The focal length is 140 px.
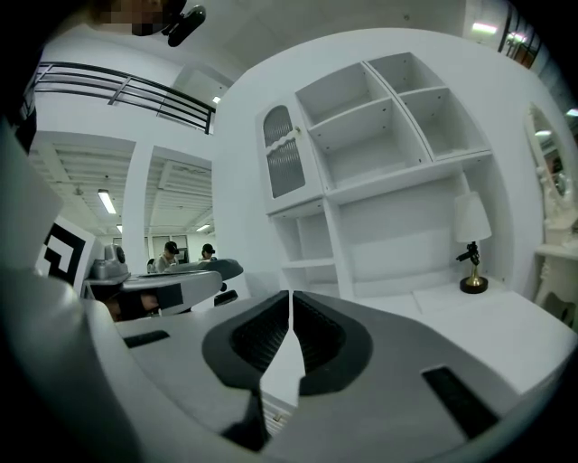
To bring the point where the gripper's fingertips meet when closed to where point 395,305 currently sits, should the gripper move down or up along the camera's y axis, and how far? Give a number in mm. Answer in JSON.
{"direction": "down", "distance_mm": 289}

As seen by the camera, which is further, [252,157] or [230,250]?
[230,250]

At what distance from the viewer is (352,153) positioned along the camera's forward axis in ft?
2.104

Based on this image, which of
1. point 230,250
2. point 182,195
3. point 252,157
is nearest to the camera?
point 252,157

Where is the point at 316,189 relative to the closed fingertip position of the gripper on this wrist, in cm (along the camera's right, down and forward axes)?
(10.1, -19.6, 39.1)

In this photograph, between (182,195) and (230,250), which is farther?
(182,195)

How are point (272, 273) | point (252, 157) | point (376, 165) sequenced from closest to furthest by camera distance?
point (376, 165)
point (272, 273)
point (252, 157)

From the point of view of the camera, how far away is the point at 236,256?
1.251 m

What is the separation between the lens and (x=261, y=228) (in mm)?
1045

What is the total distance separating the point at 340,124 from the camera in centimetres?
49.1

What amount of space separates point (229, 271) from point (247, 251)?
36.3 centimetres

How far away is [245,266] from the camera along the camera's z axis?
3.846ft

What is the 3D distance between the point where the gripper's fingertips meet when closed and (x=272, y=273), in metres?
0.941

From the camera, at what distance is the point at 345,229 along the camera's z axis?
2.246 ft

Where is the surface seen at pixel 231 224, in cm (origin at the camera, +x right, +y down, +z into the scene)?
(-59.3, -2.8, 128.8)

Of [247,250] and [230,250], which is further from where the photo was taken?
[230,250]

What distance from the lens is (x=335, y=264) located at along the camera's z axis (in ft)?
1.628

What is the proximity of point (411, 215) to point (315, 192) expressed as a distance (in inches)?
18.45

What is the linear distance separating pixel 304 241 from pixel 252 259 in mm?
545

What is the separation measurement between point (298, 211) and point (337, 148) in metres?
0.426

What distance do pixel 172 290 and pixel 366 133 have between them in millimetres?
838

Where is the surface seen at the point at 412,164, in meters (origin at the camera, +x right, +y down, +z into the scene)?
(0.503, -0.264, 0.427)

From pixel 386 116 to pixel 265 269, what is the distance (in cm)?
118.7

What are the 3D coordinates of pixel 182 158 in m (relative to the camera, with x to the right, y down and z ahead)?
(-1.416, -0.898, 1.391)

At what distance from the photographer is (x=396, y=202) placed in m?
0.545

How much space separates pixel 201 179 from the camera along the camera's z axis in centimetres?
229.3

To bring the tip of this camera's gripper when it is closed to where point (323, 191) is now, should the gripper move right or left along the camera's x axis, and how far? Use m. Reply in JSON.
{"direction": "right", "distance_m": 0.128}
